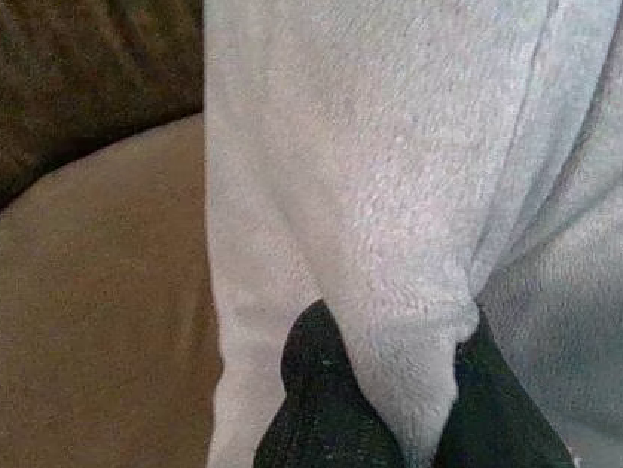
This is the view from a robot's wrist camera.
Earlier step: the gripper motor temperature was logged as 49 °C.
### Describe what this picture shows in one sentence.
Two dark gripper fingers are at a soft, fuzzy pale fabric that lies over a tan cushion, with a dark brown surface behind it.

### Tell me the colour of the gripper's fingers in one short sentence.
The gripper's fingers are black.

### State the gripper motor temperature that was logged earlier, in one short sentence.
The logged gripper motor temperature was 49 °C.

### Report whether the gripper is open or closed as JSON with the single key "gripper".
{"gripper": "open"}

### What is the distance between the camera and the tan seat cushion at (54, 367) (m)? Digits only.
0.478

